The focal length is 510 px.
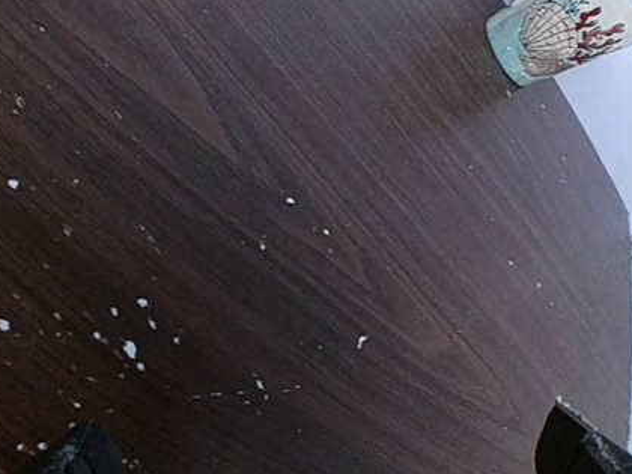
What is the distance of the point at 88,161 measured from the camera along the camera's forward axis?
0.153 meters

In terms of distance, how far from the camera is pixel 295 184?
213mm

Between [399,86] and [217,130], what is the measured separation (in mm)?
141

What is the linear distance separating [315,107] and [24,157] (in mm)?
136

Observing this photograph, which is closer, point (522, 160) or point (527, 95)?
point (522, 160)

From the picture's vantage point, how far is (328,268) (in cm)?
21.4

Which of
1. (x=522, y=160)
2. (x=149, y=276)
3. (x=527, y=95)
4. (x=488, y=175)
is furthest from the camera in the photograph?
(x=527, y=95)

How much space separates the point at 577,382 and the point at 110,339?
35.6 cm

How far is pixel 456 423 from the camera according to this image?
245 millimetres

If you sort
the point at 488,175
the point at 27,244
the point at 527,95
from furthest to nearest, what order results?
the point at 527,95
the point at 488,175
the point at 27,244

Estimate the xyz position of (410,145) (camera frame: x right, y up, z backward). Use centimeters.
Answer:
(5.3, 5.1, -27.9)

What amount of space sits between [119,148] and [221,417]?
0.096 m

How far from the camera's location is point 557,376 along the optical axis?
339 mm

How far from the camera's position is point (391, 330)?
0.755 feet

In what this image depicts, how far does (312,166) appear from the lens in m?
0.222

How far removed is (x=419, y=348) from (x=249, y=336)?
97mm

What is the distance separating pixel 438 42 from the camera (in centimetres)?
34.4

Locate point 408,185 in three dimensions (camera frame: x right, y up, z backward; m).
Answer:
(0.049, 0.027, -0.269)

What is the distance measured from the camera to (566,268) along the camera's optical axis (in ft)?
1.310

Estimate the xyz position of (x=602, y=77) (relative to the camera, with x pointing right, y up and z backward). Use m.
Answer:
(0.341, 0.182, -0.517)

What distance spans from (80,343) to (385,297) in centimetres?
13.8

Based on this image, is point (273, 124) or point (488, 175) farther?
point (488, 175)

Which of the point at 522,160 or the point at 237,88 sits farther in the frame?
the point at 522,160
